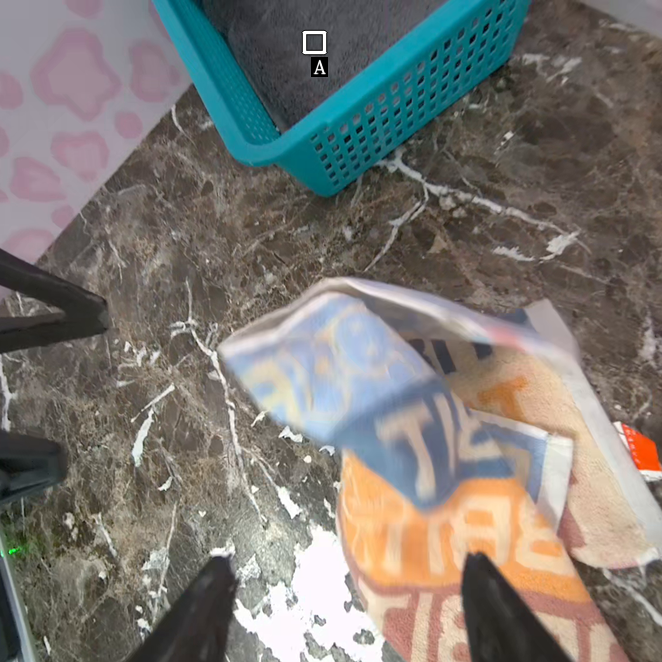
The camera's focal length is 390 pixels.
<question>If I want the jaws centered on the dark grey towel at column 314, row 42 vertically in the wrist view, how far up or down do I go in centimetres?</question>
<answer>16.3 up</answer>
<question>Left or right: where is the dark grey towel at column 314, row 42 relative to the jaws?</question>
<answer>left</answer>
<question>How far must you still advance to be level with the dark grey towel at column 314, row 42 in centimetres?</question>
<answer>38.3</answer>
